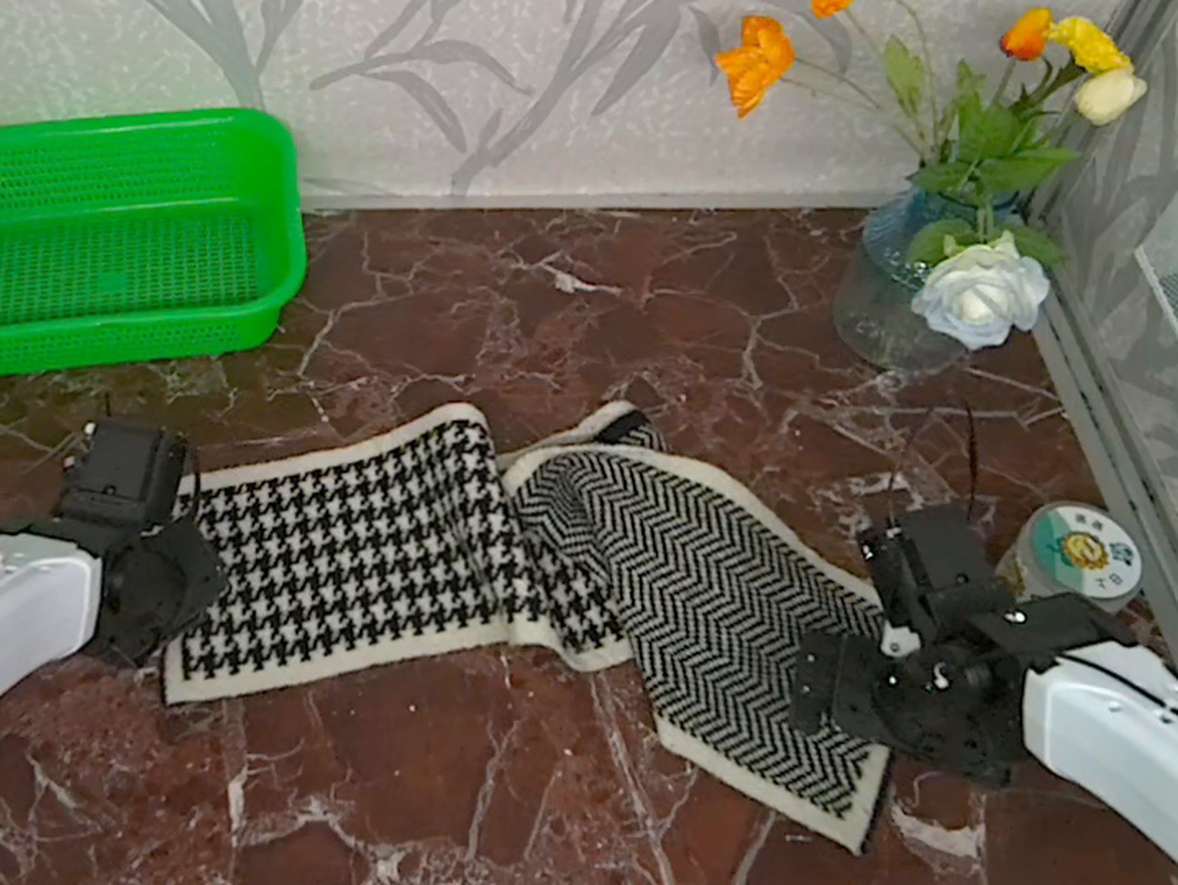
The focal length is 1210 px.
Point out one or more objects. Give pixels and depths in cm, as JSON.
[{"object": "glass vase with flowers", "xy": [949, 252], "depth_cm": 83.8}]
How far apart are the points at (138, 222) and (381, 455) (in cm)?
38.0
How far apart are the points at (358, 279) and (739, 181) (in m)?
0.42
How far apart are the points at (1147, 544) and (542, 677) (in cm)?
54.1
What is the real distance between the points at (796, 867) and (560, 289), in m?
0.54
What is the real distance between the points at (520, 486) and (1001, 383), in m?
0.47
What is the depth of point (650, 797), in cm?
86.2
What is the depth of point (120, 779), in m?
0.87
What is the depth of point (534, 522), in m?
0.95
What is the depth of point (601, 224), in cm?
122.4
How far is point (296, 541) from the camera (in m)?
0.99
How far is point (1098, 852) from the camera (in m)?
0.84
